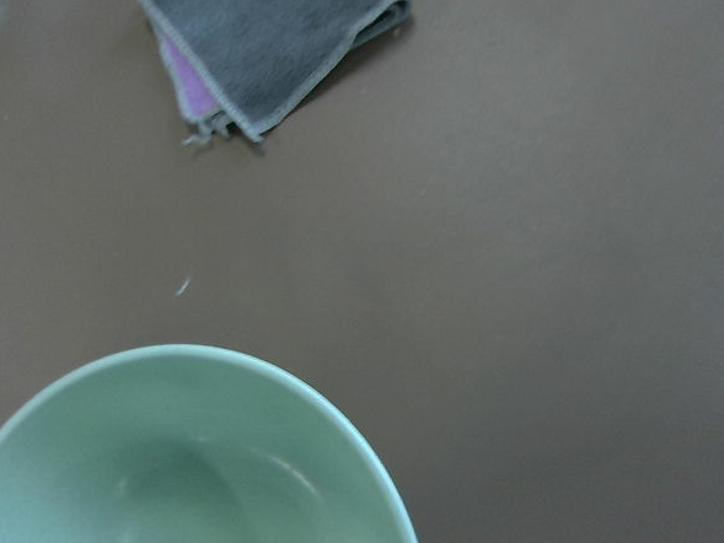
* **camera range to point (321, 371) (centimeters):** 25
* **distance to point (366, 129) minus distance to point (692, 461) (centimeters):** 8
* **farther one between point (75, 188) and point (508, 151):** point (75, 188)
* **range to point (173, 528) (centimeters):** 20
